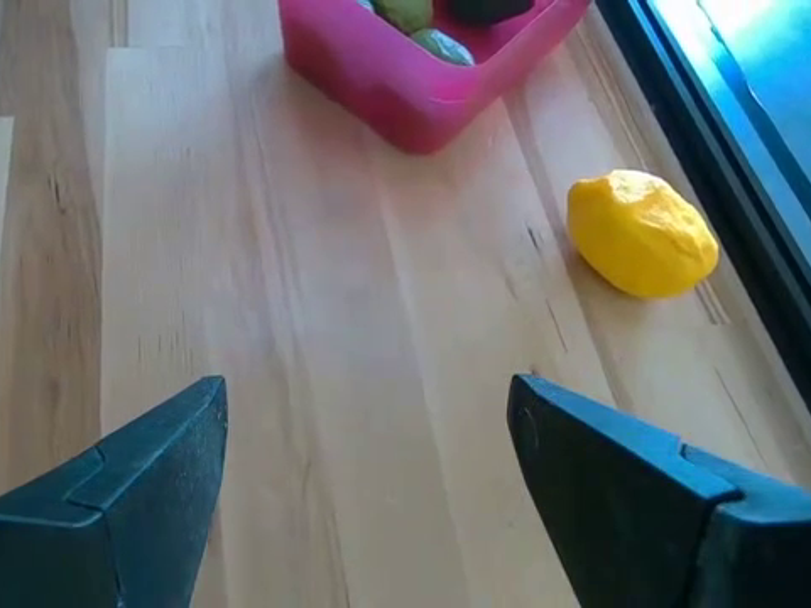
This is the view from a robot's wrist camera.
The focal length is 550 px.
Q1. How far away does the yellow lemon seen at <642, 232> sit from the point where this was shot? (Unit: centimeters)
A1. 23.8 centimeters

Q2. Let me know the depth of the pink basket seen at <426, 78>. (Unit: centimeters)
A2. 24.2 centimeters

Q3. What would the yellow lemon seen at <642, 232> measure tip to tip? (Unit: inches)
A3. 2.7 inches

